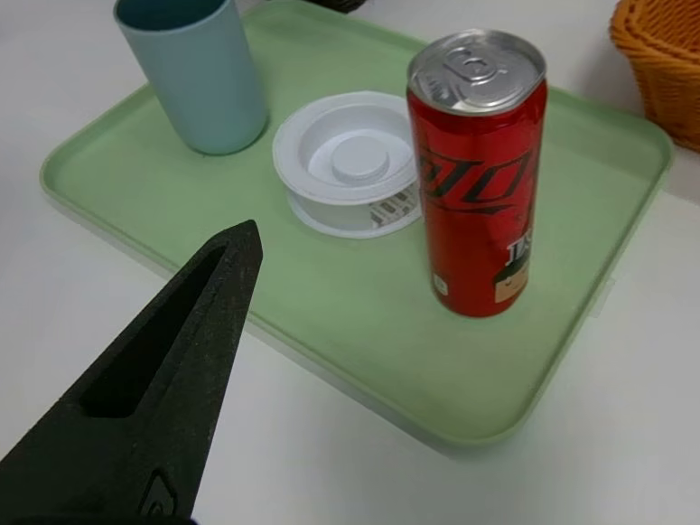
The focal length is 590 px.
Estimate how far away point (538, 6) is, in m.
0.524
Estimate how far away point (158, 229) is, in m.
0.386
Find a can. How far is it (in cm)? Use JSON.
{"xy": [477, 85], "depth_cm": 22.9}
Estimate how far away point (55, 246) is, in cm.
38.4
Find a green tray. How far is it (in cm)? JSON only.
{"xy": [452, 370], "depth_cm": 31.9}
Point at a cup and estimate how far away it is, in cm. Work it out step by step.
Location: (224, 114)
Endpoints: (152, 86), (245, 36)
Apparent size = √((245 − 152)² + (86 − 36)²) = 106 px
Physical size ≈ 6.6 cm
Depth = focal length × physical size / apparent size = 590 × 6.6 / 106 = 36.7 cm
